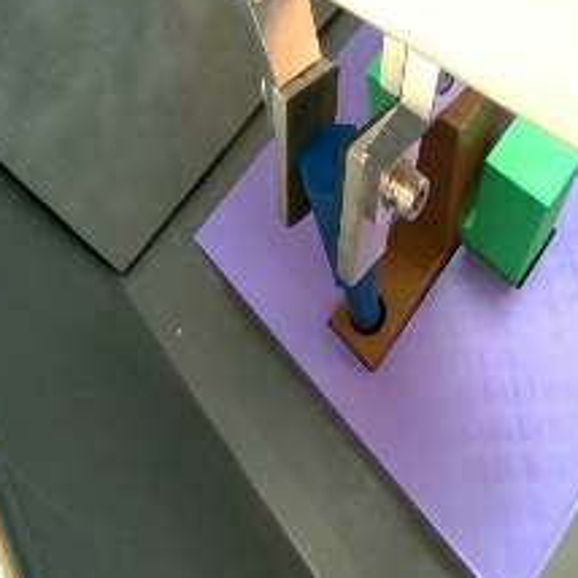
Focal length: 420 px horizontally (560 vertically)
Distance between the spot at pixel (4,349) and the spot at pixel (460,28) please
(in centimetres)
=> 21.4
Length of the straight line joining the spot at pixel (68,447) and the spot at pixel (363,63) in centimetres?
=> 24.6
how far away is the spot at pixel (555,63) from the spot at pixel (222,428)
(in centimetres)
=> 26.0
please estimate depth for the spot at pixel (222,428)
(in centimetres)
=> 28.6
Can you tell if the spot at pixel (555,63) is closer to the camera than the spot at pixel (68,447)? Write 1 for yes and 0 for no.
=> 1
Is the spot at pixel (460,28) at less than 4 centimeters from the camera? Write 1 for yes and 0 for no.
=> 0
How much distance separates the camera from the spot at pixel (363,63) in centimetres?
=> 29.0
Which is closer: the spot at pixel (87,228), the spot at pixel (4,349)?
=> spot at pixel (4,349)
